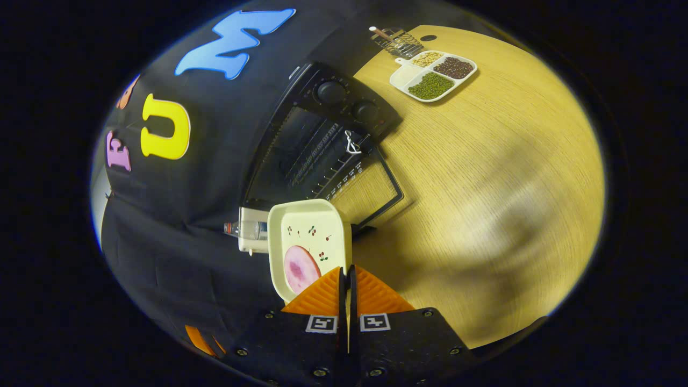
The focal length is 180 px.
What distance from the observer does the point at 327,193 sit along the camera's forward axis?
1.069ft

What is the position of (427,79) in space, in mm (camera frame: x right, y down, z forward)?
(140, -230, 204)

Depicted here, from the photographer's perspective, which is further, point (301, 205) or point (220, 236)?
point (220, 236)

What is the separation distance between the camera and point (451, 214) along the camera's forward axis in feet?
0.596

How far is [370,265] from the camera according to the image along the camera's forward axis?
266 millimetres

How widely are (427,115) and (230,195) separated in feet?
2.772

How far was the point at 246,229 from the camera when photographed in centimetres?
42.6

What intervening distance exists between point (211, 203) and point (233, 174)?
218 millimetres

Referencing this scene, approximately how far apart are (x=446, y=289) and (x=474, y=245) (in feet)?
0.240

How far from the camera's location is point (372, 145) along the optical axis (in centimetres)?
25.4

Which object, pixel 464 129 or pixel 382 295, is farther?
pixel 464 129

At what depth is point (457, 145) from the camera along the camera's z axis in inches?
7.22

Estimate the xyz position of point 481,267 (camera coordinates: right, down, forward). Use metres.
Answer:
(0.154, 0.091, 0.134)

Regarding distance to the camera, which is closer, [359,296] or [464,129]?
[359,296]

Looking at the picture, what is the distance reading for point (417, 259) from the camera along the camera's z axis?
8.09 inches

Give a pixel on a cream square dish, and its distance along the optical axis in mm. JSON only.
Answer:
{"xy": [309, 236], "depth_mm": 181}

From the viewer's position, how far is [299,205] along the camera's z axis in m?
0.176

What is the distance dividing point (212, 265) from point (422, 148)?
1335mm
